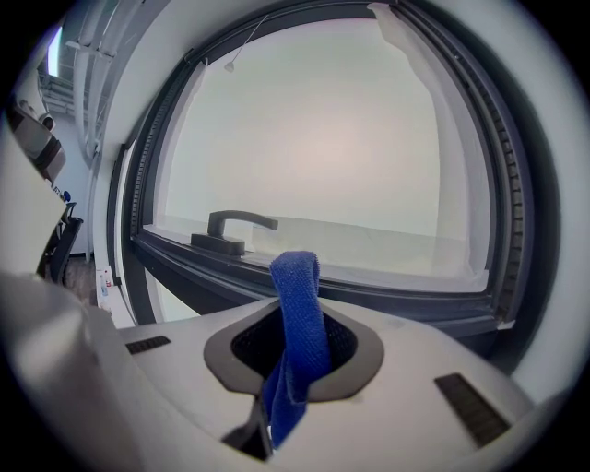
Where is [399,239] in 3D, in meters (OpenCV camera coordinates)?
(0.127, 0.009, 0.150)

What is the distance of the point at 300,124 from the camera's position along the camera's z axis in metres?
0.187

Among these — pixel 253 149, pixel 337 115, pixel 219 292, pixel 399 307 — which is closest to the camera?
pixel 399 307

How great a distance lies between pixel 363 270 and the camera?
159 mm

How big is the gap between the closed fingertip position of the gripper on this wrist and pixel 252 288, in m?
0.053

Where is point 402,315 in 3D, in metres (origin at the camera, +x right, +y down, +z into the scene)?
(0.096, 0.076, 0.097)

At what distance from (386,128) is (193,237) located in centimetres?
35.0

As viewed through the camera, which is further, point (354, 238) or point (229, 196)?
point (229, 196)

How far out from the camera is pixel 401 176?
5.70 inches

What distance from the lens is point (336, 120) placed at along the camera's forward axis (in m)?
0.168

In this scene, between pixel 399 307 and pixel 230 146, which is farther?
pixel 230 146

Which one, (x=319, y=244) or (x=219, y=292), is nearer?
(x=219, y=292)

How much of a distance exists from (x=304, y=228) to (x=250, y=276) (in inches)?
3.69

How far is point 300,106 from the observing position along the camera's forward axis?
0.186 meters

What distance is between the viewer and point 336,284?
12.7cm

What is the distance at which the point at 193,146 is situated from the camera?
0.934 feet

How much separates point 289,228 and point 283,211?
2.6 cm

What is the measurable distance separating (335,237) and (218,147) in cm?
29.7

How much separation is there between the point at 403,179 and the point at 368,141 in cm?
6.9

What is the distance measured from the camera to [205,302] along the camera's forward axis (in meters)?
0.164

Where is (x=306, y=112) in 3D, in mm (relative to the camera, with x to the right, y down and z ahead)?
(15, -195, 183)

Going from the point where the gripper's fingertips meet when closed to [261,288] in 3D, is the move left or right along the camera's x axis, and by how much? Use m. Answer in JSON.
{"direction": "left", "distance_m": 0.031}

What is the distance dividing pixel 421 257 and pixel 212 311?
28.7 centimetres

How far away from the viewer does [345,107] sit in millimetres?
163

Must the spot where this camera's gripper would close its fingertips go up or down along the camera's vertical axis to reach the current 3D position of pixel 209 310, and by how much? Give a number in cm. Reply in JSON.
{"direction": "down", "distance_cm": 5.8}

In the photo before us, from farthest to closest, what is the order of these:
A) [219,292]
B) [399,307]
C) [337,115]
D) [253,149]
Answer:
[253,149]
[337,115]
[219,292]
[399,307]

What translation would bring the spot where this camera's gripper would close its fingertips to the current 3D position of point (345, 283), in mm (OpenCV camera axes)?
(54, -2, 22)
